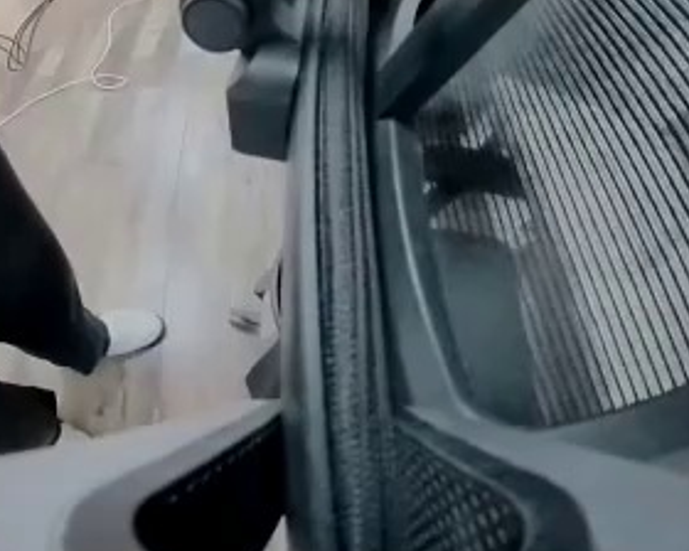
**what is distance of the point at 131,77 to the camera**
about 1427 mm

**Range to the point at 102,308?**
about 1102 mm

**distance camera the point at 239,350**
about 1155 mm

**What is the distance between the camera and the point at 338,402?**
about 99 mm

